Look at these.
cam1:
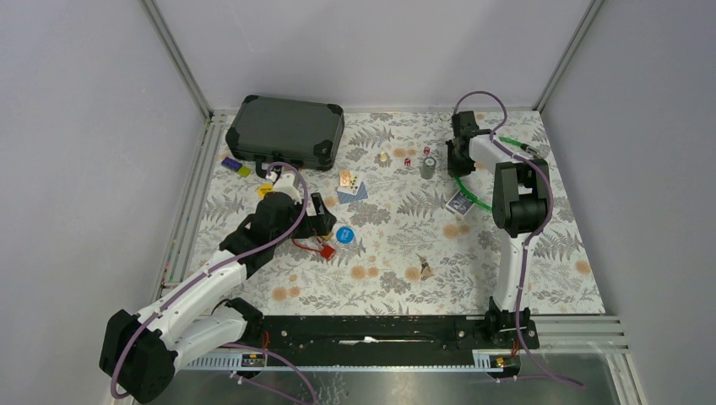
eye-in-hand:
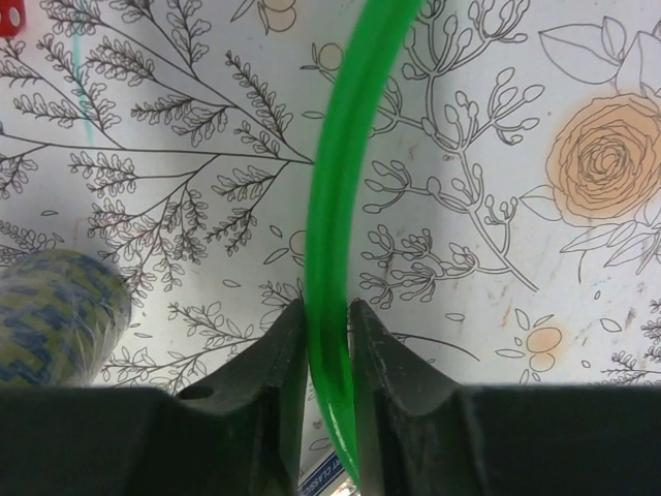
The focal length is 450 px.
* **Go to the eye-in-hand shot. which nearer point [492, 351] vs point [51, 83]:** point [51, 83]
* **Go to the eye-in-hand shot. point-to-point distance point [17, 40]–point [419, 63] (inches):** 4
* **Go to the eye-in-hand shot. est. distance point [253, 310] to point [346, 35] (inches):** 4
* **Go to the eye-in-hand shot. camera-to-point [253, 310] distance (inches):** 6
